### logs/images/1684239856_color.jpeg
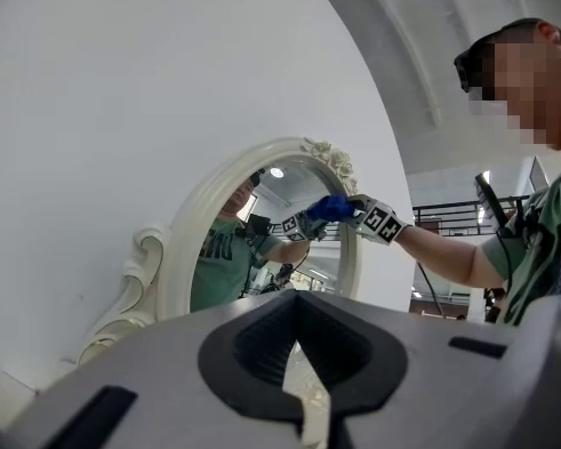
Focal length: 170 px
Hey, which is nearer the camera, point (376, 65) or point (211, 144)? Point (211, 144)
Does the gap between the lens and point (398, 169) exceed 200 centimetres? No
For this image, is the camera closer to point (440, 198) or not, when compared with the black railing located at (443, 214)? No
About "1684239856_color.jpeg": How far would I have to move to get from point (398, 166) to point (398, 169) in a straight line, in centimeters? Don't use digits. Three centimetres
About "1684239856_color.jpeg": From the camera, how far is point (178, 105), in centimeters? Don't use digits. Twenty-five centimetres
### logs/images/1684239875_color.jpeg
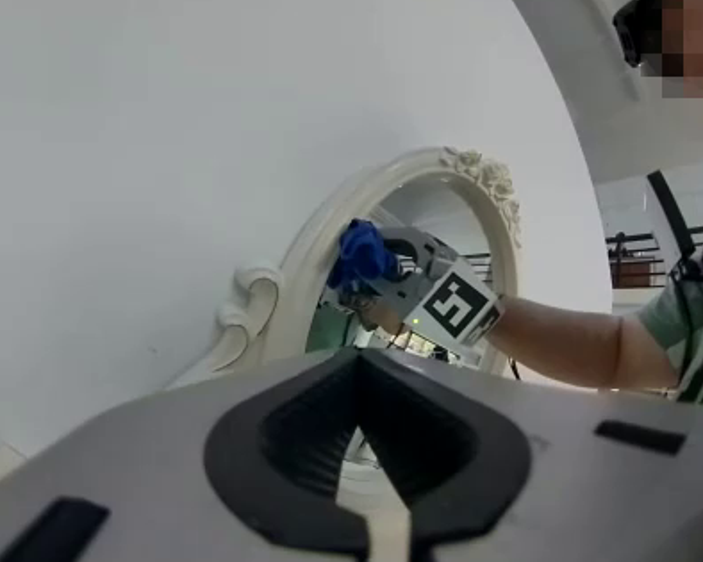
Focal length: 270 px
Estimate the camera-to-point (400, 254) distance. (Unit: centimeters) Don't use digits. Thirty-five centimetres
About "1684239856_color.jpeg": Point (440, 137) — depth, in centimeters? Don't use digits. Three hundred twenty centimetres
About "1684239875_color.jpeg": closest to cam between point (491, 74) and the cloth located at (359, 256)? The cloth located at (359, 256)
